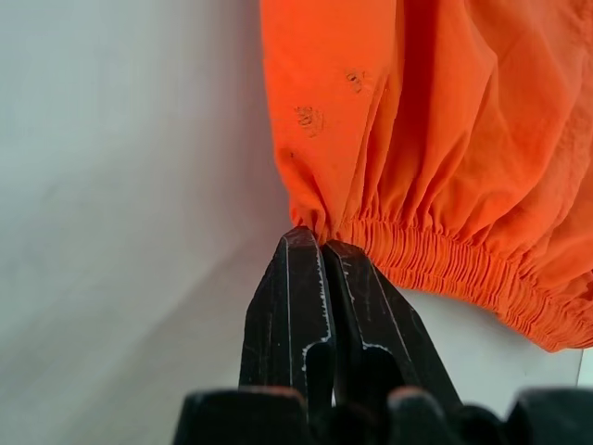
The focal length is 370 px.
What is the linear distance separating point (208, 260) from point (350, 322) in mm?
54

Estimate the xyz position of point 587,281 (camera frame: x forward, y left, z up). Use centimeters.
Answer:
(16.4, -13.4, -2.7)

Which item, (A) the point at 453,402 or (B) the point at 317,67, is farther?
(B) the point at 317,67

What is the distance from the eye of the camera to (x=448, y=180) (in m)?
0.12

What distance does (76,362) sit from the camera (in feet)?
0.29

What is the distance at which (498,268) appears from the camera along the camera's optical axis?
0.14 meters

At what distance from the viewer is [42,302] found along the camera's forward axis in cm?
8.5

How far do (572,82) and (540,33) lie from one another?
24 mm

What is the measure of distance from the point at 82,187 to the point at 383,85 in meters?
0.08

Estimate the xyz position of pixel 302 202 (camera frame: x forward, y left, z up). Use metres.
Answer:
(0.090, -0.003, 0.005)

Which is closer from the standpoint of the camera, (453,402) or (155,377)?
(453,402)

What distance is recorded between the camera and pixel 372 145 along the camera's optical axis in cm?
10.8

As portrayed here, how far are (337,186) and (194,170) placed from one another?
1.58 inches

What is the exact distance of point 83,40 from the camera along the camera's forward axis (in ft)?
0.29

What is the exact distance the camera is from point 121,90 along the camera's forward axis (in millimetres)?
93

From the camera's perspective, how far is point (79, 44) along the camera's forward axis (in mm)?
89

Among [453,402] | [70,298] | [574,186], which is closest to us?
[453,402]

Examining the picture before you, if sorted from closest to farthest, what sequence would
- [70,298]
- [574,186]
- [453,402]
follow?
[453,402] → [70,298] → [574,186]

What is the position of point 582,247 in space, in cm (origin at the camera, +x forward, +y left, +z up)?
(15.3, -12.3, -1.1)

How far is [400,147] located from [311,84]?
40 millimetres

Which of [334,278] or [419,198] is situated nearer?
[334,278]

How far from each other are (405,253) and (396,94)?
0.05 m

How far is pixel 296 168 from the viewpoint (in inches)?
3.57
